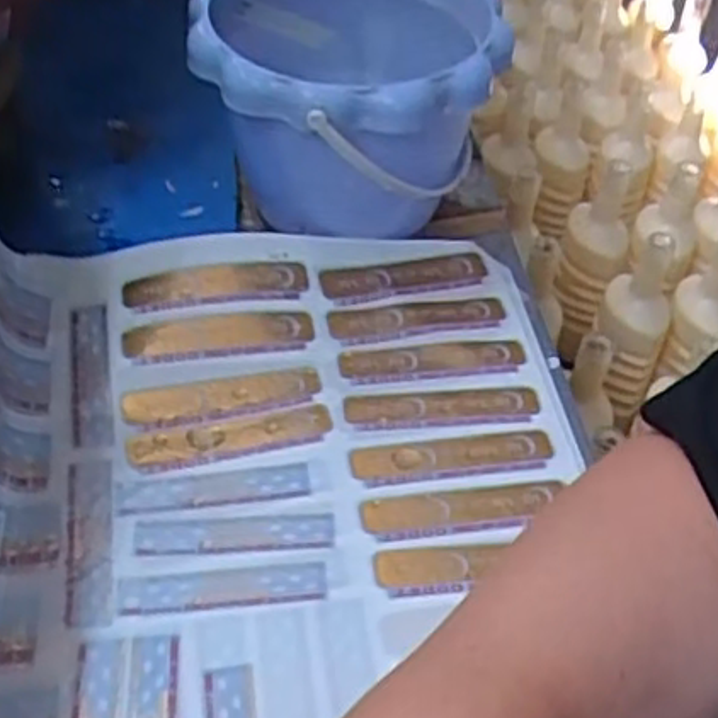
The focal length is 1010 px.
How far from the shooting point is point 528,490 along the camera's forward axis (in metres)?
0.44

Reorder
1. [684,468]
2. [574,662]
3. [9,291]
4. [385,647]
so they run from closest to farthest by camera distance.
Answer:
[574,662] < [684,468] < [385,647] < [9,291]

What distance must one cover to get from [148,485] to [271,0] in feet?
0.83

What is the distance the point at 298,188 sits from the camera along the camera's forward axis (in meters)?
0.50

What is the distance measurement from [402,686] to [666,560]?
92 millimetres

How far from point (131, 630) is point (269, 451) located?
0.331ft

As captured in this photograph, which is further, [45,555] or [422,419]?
[422,419]

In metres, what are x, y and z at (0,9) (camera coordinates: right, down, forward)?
(-0.147, -0.143, 0.430)

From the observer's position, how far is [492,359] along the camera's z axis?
1.615 feet

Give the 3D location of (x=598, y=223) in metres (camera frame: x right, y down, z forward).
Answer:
(0.271, -0.152, 1.152)

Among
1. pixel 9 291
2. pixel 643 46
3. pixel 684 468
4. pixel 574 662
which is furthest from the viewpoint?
pixel 643 46

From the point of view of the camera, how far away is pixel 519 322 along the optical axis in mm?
510

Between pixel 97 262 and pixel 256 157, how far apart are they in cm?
9.5

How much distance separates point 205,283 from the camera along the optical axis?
49.2 centimetres

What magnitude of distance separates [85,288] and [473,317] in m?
0.19

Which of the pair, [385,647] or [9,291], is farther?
[9,291]

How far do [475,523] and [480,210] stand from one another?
0.697 ft

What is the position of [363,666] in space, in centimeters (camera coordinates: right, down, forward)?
(0.2, 11.7, 37.8)

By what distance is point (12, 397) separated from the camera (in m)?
0.45

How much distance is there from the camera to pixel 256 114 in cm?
45.8

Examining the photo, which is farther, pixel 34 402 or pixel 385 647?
pixel 34 402

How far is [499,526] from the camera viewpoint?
423 millimetres

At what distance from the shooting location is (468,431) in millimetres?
460
